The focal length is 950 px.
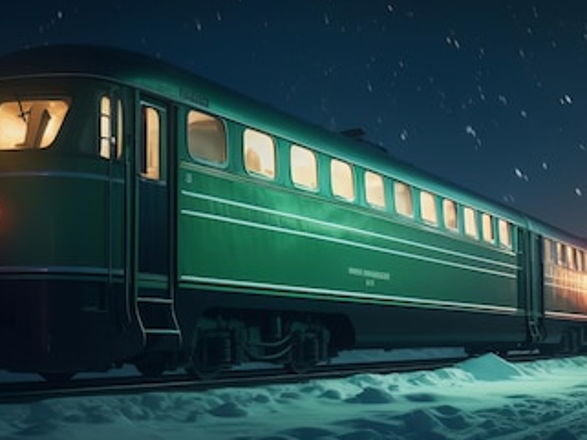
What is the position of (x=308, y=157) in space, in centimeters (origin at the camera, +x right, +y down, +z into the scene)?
(21, -88, 1344)

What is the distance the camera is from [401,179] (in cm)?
1618

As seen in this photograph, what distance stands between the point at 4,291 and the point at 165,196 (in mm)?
2064

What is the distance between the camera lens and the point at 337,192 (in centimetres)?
1411

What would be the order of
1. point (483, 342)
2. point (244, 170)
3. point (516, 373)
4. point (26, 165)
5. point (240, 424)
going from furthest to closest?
point (483, 342) → point (516, 373) → point (244, 170) → point (26, 165) → point (240, 424)

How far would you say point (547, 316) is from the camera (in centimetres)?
2374

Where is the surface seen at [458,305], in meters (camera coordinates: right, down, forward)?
(3.16, 1.65, 18.26)

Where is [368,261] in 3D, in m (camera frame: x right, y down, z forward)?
(1.16, 0.65, 14.73)

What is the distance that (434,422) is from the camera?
26.4 feet

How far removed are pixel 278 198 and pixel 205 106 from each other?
1828 millimetres

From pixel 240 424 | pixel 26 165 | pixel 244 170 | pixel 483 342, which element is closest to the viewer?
pixel 240 424

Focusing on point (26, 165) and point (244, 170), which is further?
point (244, 170)

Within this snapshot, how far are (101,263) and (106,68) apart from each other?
218cm

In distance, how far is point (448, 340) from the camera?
58.6ft

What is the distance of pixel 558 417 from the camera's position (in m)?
9.02

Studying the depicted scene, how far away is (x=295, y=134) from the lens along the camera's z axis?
13.2m

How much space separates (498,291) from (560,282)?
5348mm

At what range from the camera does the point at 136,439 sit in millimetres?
7136

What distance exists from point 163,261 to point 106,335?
1.19 m

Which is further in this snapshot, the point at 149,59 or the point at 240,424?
the point at 149,59

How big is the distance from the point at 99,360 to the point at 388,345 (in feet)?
22.9

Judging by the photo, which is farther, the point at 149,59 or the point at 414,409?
the point at 149,59

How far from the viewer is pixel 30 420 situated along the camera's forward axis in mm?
7821
